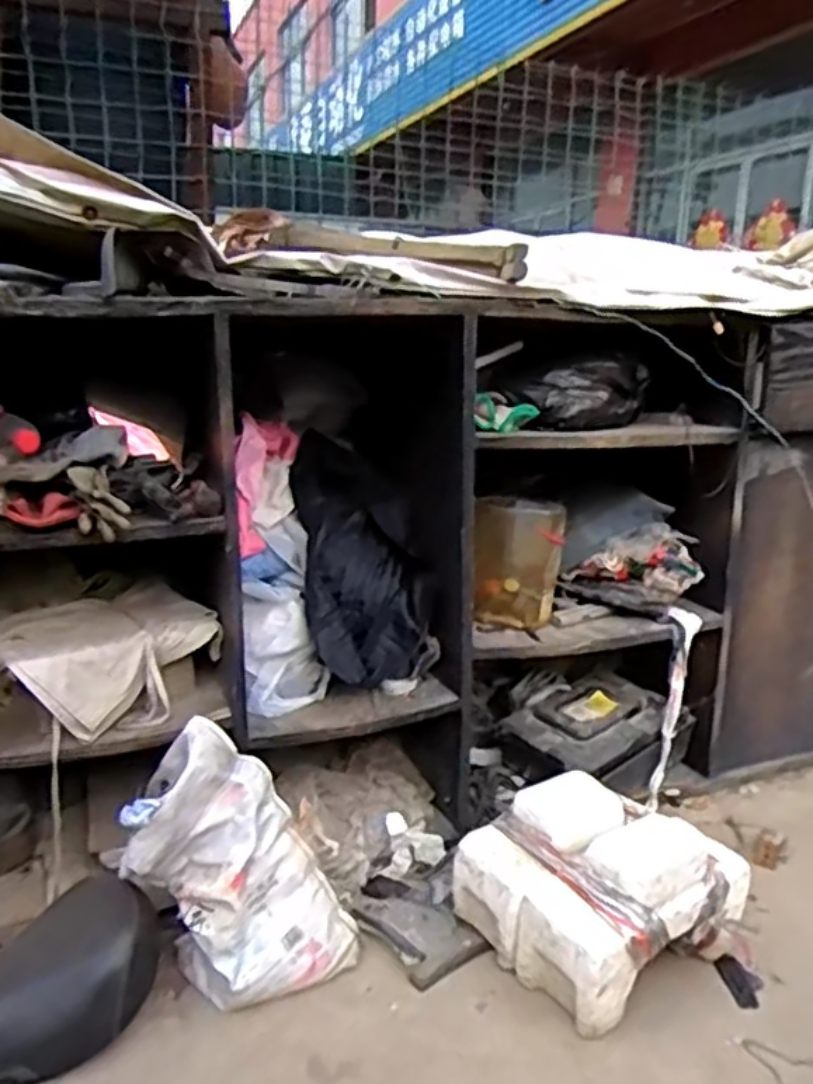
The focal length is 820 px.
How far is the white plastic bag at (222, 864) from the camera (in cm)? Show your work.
Opposite edges: (187, 724), (329, 980)
Physical size ≈ 37.9 cm
Size in pixels = √((329 − 187)² + (980 − 724)²) = 293 px
Depth = focal length × physical size / size in pixels = 820 × 37.9 / 293 = 106.1 cm
